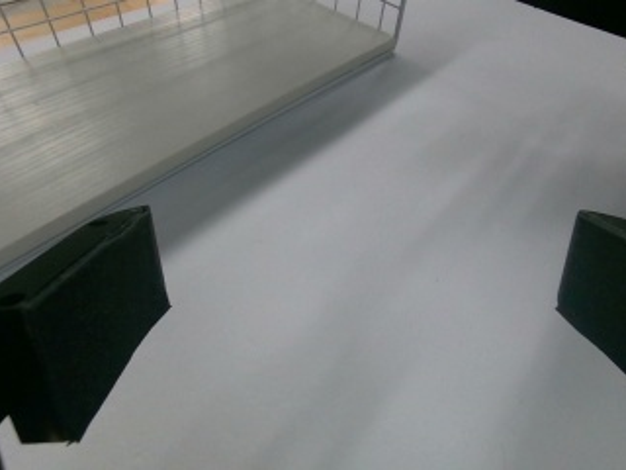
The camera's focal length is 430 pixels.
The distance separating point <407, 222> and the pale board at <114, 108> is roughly 19 centimeters.
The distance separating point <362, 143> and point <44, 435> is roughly 25 centimeters.
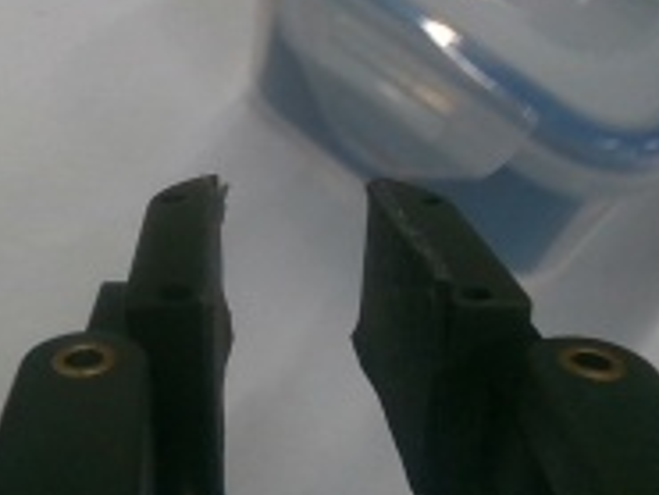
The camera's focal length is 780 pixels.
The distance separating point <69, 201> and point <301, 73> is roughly 6 centimeters.
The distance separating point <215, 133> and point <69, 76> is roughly 4 centimeters.
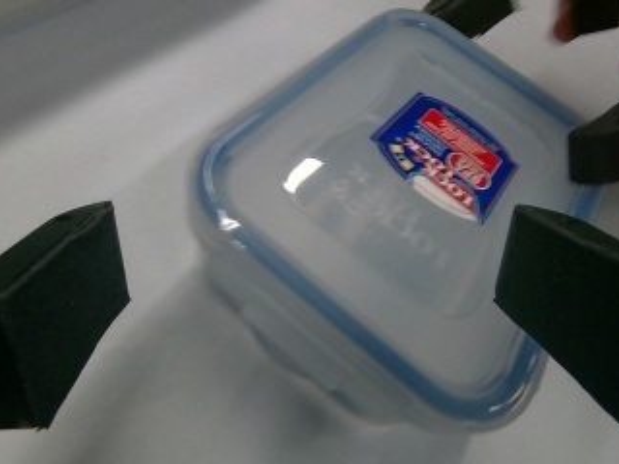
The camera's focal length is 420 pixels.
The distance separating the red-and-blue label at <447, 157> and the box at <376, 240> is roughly 4 centimeters.
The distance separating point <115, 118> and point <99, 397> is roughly 10 centimeters.
